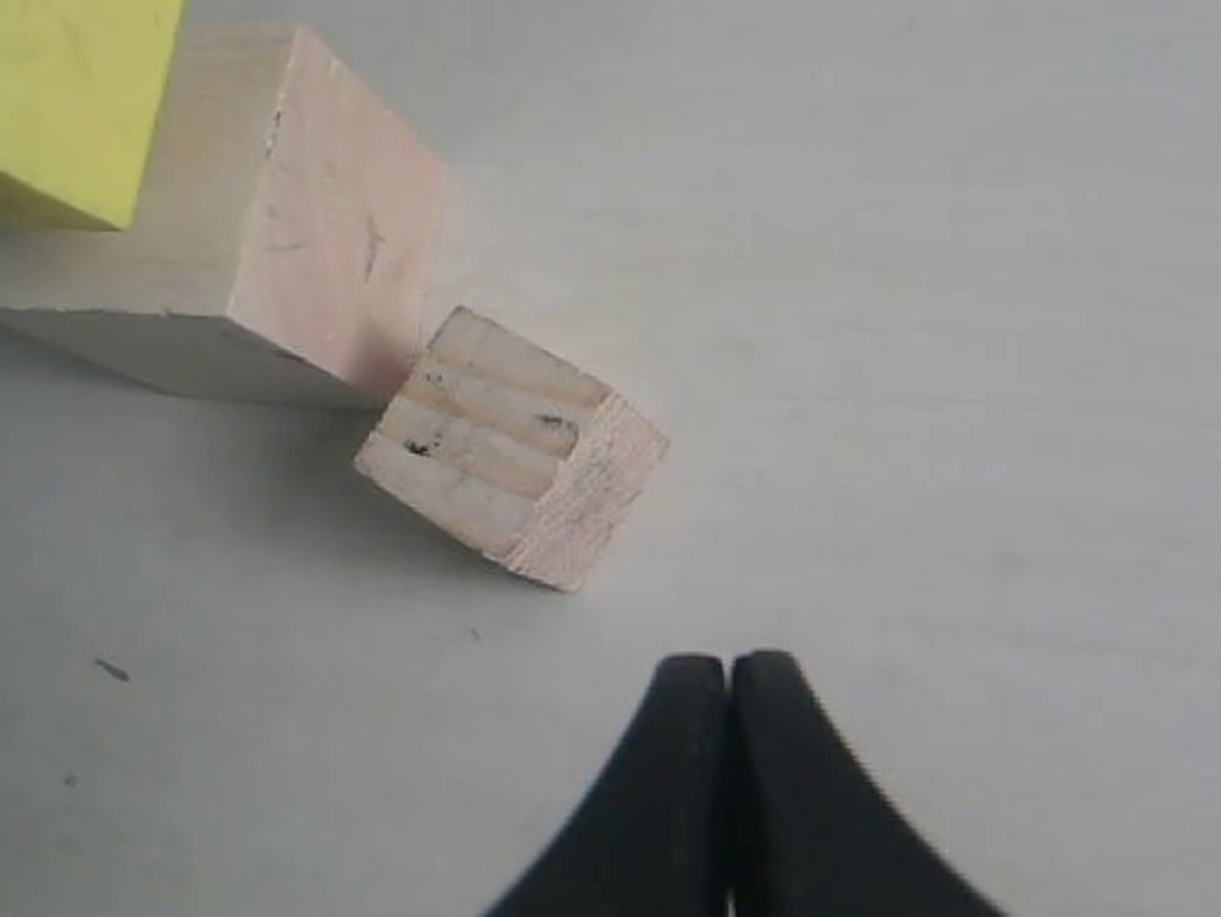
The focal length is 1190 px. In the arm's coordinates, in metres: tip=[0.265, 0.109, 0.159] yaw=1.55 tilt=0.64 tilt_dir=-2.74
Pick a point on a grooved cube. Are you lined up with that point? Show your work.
Grooved cube: pixel (512, 447)
Spot straight below the gripper: (914, 708)
Offset right in the picture: about -0.090 m
Offset up in the picture: about 0.059 m
Picture right, in the arm's axes = (cos(yaw), sin(yaw)) = (cos(1.55), sin(1.55)) = (0.021, 1.000)
Picture up, in the arm's axes = (-sin(yaw), cos(yaw)) = (-1.000, 0.021)
Move = offset right * picture right + offset up * picture up = -0.090 * (0.021, 1.000) + 0.059 * (-1.000, 0.021) = (-0.061, -0.089) m
Target = tip + move = (0.265, 0.109) + (-0.061, -0.089) = (0.204, 0.020) m
Distance to move = sqrt((-0.061)^2 + (-0.089)^2) = 0.108 m
Lined up (within 0.02 m)? 0.108 >= 0.02, so no
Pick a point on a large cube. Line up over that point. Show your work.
Large cube: pixel (235, 220)
Spot straight below the gripper: (914, 708)
Offset right in the picture: about -0.152 m
Offset up in the picture: about 0.112 m
Picture right, in the arm's axes = (cos(yaw), sin(yaw)) = (cos(1.55), sin(1.55)) = (0.021, 1.000)
Picture up, in the arm's axes = (-sin(yaw), cos(yaw)) = (-1.000, 0.021)
Move = offset right * picture right + offset up * picture up = -0.152 * (0.021, 1.000) + 0.112 * (-1.000, 0.021) = (-0.115, -0.150) m
Target = tip + move = (0.265, 0.109) + (-0.115, -0.150) = (0.150, -0.041) m
Distance to move = sqrt((-0.115)^2 + (-0.150)^2) = 0.189 m
Lined up before the move (within 0.02 m)? 0.189 >= 0.02, so no
